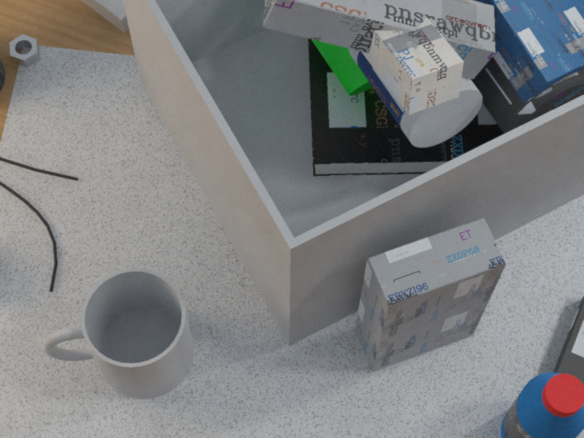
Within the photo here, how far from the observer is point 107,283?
94.9 centimetres

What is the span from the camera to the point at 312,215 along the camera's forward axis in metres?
1.07

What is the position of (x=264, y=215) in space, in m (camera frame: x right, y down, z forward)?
(-0.020, -0.002, 0.851)

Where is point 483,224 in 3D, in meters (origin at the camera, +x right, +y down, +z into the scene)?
(0.144, 0.004, 0.881)

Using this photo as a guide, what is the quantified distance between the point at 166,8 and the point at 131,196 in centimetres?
17.4

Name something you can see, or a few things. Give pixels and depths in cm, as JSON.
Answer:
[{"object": "box", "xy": [427, 293], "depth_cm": 86.4}]

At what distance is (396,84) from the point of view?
901mm

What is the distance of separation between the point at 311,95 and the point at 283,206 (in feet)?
0.35

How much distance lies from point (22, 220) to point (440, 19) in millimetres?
420

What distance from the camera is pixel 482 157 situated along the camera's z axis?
855 mm

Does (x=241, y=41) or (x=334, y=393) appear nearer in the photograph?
(x=334, y=393)

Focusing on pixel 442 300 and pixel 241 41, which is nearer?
pixel 442 300

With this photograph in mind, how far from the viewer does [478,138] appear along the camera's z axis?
1.07 m

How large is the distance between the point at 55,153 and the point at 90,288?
0.14 meters

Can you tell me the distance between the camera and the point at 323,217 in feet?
3.50

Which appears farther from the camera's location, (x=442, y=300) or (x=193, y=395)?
(x=193, y=395)

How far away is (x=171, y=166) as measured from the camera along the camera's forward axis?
1089 mm

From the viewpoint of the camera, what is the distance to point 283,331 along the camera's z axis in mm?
1010
